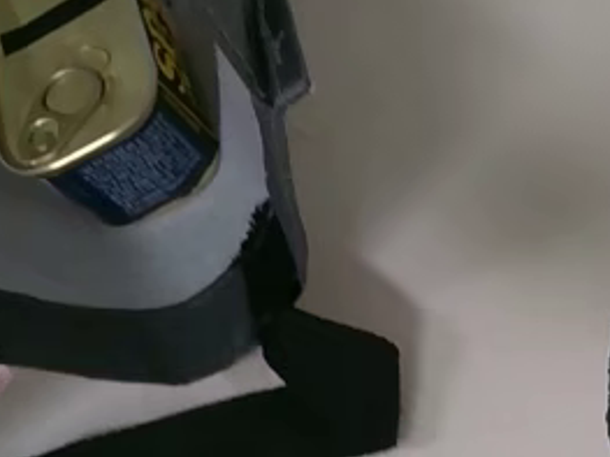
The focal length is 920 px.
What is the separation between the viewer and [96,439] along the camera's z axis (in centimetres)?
29.1

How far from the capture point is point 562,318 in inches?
9.77

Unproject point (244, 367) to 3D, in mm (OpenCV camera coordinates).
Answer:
(-18, 43, 279)

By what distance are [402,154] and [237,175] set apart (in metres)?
0.06

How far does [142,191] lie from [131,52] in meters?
0.04

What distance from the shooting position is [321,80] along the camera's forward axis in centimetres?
30.9

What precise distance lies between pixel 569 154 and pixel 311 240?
83mm

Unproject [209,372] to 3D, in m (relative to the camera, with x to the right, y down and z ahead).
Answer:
(-0.028, 0.043, 0.274)

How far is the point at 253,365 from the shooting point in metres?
0.28

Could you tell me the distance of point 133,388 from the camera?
0.29 m

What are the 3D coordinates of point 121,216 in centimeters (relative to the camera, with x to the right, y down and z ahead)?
(-6.0, -0.4, 30.7)

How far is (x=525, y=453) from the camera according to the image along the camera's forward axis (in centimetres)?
23.9

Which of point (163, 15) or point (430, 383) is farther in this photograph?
point (163, 15)

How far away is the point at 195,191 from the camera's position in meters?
0.31

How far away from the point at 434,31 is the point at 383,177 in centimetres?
5.3

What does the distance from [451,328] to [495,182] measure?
0.05 metres

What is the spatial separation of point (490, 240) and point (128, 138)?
0.11m

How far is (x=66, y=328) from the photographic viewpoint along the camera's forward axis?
0.889 feet

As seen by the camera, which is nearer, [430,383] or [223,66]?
[430,383]

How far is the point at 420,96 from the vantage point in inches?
11.48
